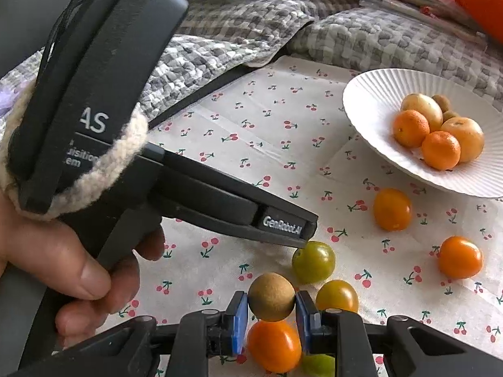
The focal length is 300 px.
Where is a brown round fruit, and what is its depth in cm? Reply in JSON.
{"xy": [272, 294], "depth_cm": 13.3}
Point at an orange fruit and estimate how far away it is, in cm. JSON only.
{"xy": [441, 149], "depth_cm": 23.2}
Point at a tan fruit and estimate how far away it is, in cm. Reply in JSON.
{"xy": [463, 129], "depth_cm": 23.9}
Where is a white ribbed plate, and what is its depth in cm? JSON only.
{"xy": [373, 96], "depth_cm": 29.9}
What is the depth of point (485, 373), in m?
0.051
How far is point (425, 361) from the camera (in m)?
0.062
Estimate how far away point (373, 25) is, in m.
0.354
